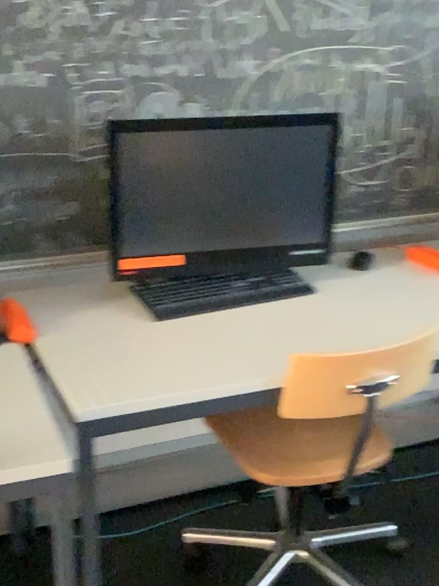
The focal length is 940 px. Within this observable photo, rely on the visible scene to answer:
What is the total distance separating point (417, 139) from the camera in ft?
9.24

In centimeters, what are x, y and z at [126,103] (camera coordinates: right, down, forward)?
(-24, -49, 245)

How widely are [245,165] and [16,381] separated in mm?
806

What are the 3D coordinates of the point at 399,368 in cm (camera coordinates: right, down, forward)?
(39, 16, 201)

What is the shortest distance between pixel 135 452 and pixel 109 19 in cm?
132

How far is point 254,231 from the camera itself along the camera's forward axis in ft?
7.83

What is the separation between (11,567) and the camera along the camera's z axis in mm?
2494

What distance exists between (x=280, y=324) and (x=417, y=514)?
2.97 ft

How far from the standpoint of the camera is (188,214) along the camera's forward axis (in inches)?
91.2

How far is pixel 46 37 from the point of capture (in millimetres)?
2310

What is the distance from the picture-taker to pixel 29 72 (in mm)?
2322

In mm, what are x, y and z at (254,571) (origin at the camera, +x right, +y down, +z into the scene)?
(93, 744, 2477)

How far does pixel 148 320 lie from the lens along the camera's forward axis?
223 cm

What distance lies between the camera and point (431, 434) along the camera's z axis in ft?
10.5

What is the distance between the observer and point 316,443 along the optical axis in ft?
7.24
